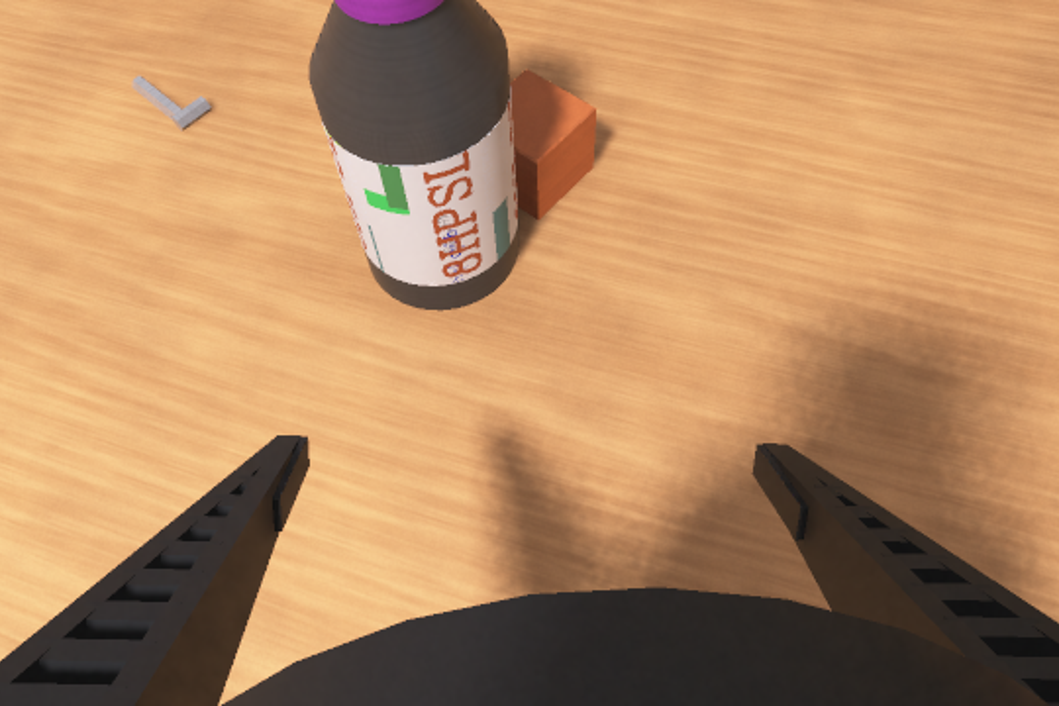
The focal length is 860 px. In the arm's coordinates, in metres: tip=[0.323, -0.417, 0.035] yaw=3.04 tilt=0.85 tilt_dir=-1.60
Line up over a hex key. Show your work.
Hex key: at (171, 106)
Where the gripper would land if lowered straight down: (540, 596)
Error right in the picture: about -0.140 m
Error up in the picture: about 0.192 m
Picture right, in the arm's axes = (cos(yaw), sin(yaw)) = (cos(3.04), sin(3.04)) = (-0.995, 0.101)
Picture up, in the arm's axes = (-sin(yaw), cos(yaw)) = (-0.101, -0.995)
Move = error right * picture right + error up * picture up = -0.140 * (-0.995, 0.101) + 0.192 * (-0.101, -0.995) = (0.120, -0.205) m
New position = tip + move = (0.323, -0.417) + (0.120, -0.205) = (0.443, -0.622) m
Distance to move = sqrt(0.120^2 + (-0.205)^2) = 0.238 m
Already lined up (within 0.02 m)? 0.238 >= 0.02, so no
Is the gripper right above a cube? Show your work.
Cube: at (550, 142)
Where the gripper would land if lowered straight down: (540, 596)
Error right in the picture: about 0.008 m
Error up in the picture: about 0.141 m
Picture right, in the arm's axes = (cos(yaw), sin(yaw)) = (cos(3.04), sin(3.04)) = (-0.995, 0.101)
Picture up, in the arm's axes = (-sin(yaw), cos(yaw)) = (-0.101, -0.995)
Move = error right * picture right + error up * picture up = 0.008 * (-0.995, 0.101) + 0.141 * (-0.101, -0.995) = (-0.022, -0.139) m
New position = tip + move = (0.323, -0.417) + (-0.022, -0.139) = (0.301, -0.556) m
Distance to move = sqrt((-0.022)^2 + (-0.139)^2) = 0.141 m
Lined up (within 0.02 m)? 0.141 >= 0.02, so no
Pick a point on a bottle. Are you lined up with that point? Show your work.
Bottle: at (422, 144)
Where the gripper would land if lowered straight down: (540, 596)
Error right in the picture: about -0.026 m
Error up in the picture: about 0.097 m
Picture right, in the arm's axes = (cos(yaw), sin(yaw)) = (cos(3.04), sin(3.04)) = (-0.995, 0.101)
Picture up, in the arm's axes = (-sin(yaw), cos(yaw)) = (-0.101, -0.995)
Move = error right * picture right + error up * picture up = -0.026 * (-0.995, 0.101) + 0.097 * (-0.101, -0.995) = (0.016, -0.099) m
New position = tip + move = (0.323, -0.417) + (0.016, -0.099) = (0.339, -0.516) m
Distance to move = sqrt(0.016^2 + (-0.099)^2) = 0.100 m
Lined up (within 0.02 m)? 0.100 >= 0.02, so no
